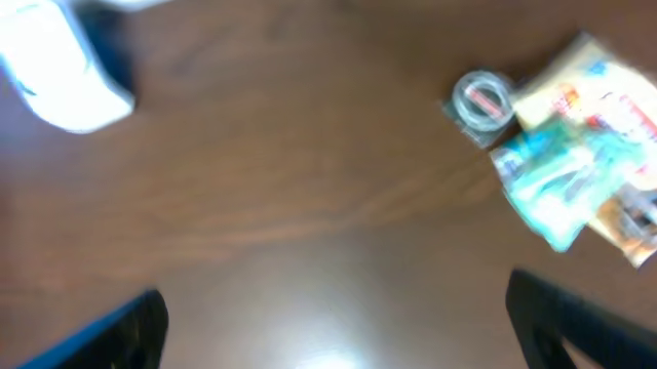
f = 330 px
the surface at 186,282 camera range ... 400 mm
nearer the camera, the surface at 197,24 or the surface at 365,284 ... the surface at 365,284
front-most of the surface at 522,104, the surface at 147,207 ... the surface at 522,104
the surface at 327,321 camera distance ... 373 mm
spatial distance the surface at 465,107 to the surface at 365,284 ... 219 mm
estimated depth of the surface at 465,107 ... 348 mm
